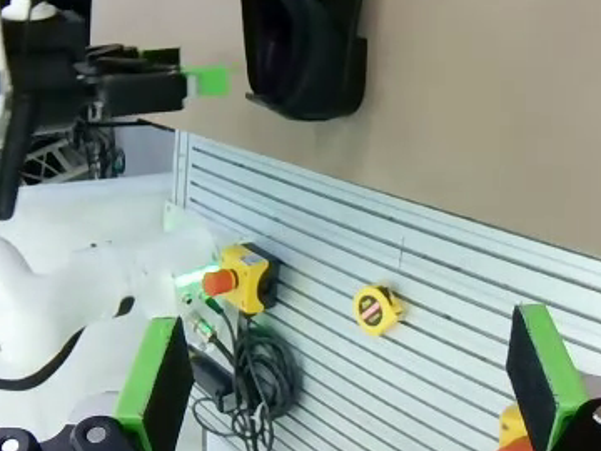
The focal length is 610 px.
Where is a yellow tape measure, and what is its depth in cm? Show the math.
Location: (378, 309)
Opposite edges: (359, 291), (393, 326)
Apparent size = sqrt((393 - 359)**2 + (326 - 291)**2) = 49 px
Real size ~ 6.1 cm
Distance from the camera = focal length * real size / apparent size = 610 * 6.1 / 49 = 75.9 cm
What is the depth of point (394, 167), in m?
0.53
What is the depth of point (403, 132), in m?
0.52
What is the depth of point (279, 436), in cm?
91.4
